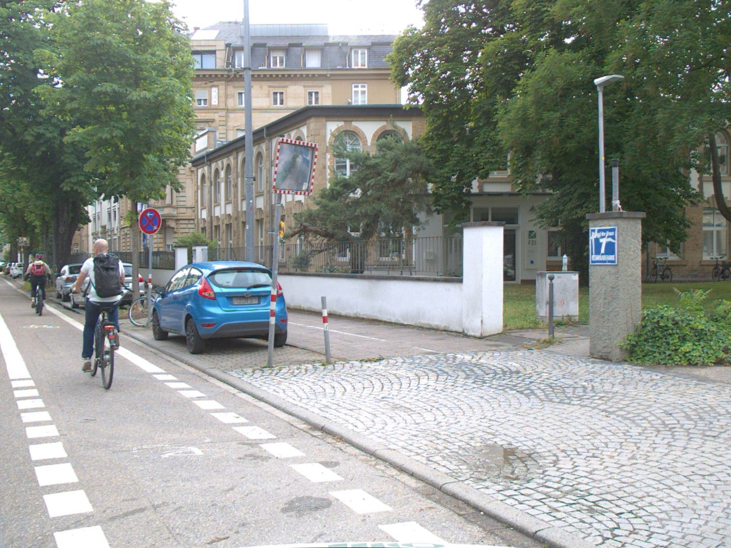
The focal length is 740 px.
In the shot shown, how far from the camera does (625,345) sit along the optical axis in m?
10.2

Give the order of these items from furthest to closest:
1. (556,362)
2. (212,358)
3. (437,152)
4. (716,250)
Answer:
(716,250) > (437,152) > (212,358) > (556,362)

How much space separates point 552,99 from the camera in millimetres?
18938

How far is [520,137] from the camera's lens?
66.2 ft

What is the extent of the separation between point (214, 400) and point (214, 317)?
12.2ft

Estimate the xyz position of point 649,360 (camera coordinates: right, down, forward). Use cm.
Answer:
(377, 109, 988)

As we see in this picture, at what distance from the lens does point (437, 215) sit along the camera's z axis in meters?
31.9

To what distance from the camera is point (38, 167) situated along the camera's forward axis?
120 feet

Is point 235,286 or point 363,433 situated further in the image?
point 235,286

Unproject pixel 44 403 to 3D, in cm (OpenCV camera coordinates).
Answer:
(-338, 130, 768)

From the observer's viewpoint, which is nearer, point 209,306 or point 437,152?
point 209,306

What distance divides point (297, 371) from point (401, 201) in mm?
17059

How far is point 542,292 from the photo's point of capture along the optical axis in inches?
570

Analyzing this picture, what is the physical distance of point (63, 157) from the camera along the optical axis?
32504mm

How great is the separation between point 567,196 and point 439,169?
599cm

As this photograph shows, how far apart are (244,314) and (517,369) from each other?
4.63 m

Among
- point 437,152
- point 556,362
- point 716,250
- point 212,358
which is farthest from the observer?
point 716,250

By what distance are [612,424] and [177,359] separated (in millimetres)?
7256

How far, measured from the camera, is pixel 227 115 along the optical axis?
60.7 meters

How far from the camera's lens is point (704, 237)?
34.8m

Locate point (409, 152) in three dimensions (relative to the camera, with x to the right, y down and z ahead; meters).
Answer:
(1.61, -4.29, 27.34)

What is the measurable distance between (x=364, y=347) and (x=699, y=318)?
4.96m

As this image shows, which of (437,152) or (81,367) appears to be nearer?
(81,367)
